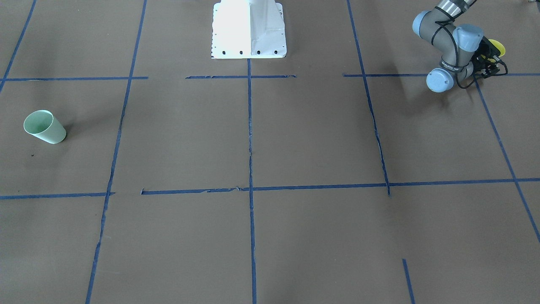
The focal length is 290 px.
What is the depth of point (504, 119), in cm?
97.3
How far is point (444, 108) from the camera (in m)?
0.98
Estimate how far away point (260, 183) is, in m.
0.84
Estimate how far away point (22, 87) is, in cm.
93.4
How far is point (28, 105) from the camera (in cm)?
91.4
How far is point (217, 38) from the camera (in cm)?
104.1
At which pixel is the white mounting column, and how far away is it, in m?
(241, 29), 0.997 m
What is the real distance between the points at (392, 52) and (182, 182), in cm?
87.0
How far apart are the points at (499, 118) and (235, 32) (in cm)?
94.5
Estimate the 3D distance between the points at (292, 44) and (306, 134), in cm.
37.2
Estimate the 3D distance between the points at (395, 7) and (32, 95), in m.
1.34
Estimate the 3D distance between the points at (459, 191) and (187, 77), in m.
0.92
